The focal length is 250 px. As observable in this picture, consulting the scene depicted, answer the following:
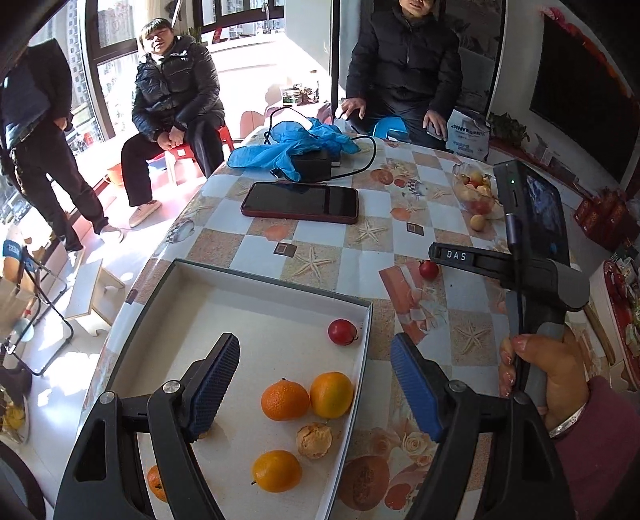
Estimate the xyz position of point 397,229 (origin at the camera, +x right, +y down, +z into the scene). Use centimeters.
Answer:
(11.0, -5.7, 30.8)

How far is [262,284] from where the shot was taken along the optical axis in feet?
0.731

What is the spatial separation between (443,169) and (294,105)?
0.878 metres

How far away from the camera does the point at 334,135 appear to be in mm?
387

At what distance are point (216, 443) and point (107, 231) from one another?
1.464 meters

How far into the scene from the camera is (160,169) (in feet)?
4.797

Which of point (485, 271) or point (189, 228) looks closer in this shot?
point (485, 271)

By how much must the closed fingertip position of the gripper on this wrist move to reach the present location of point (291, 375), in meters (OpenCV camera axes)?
(-0.020, 0.053, 0.068)

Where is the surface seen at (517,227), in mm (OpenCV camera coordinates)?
(146, -33, 129)

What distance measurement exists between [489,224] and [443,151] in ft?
2.431

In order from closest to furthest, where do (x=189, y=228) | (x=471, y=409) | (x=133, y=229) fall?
(x=471, y=409), (x=189, y=228), (x=133, y=229)

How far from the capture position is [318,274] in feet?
0.876

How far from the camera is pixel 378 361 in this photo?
0.208 meters

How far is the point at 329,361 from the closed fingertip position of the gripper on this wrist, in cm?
8.8

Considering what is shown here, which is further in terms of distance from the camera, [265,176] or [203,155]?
[203,155]

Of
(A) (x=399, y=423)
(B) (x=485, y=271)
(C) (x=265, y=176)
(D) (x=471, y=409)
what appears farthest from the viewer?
(C) (x=265, y=176)

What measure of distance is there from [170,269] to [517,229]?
0.315 metres

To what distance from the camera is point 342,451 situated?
0.447ft

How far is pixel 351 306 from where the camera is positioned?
0.707 feet

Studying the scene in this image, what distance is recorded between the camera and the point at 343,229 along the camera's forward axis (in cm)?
31.1

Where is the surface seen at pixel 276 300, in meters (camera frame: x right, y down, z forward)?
(-0.036, 0.027, 0.236)

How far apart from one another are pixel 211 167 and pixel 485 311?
114.1 cm

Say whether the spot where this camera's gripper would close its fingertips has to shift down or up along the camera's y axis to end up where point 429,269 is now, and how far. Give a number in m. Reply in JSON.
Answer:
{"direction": "up", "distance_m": 0.039}

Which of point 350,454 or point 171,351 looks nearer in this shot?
point 350,454

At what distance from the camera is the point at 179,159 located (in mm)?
1197

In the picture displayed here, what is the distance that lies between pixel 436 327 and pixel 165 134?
1350 millimetres

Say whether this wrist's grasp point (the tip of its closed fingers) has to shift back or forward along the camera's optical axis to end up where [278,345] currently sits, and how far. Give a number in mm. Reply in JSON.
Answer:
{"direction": "forward", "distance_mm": 84}
